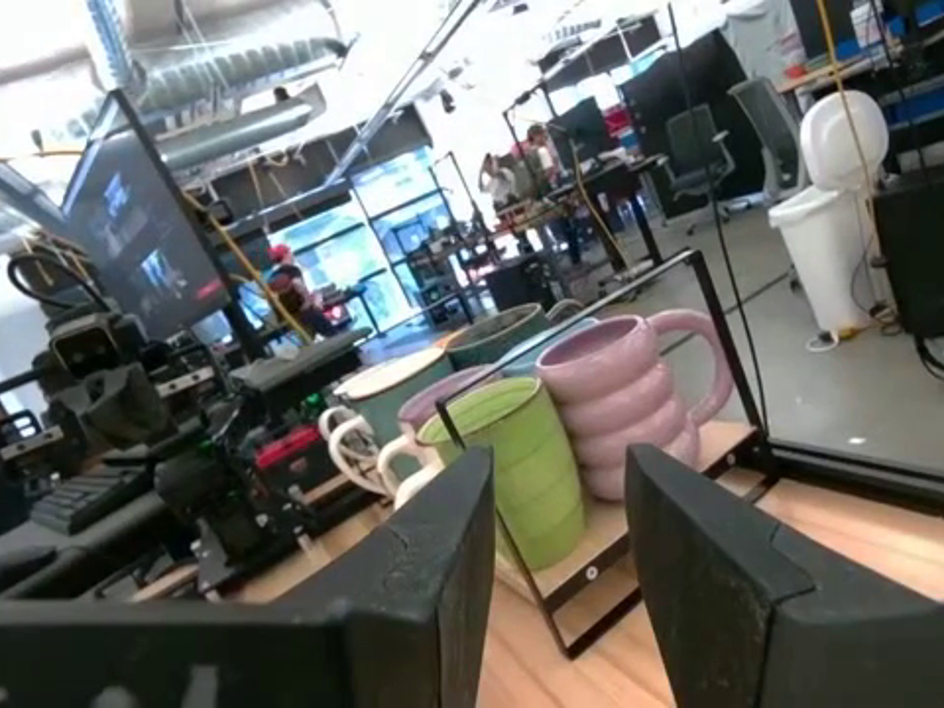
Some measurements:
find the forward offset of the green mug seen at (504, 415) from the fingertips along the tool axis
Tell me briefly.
Approximately 23.4 centimetres.
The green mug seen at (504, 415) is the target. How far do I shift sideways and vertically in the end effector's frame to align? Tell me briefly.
Shift 1.3 centimetres to the left and 10.5 centimetres down.
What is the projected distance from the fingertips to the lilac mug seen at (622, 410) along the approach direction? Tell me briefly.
Roughly 26.3 centimetres.
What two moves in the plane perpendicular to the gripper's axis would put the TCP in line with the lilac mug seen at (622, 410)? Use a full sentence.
It's 6.0 centimetres to the right and 11.5 centimetres down in the gripper's frame.
